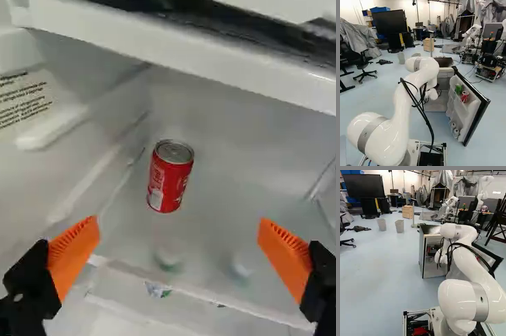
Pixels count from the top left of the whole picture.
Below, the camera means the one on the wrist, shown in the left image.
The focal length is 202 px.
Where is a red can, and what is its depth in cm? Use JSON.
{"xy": [171, 178], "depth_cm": 27.0}
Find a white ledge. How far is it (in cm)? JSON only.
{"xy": [240, 63], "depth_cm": 8.9}
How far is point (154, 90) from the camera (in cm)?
36.5
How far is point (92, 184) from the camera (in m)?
0.24
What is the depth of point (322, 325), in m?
0.09
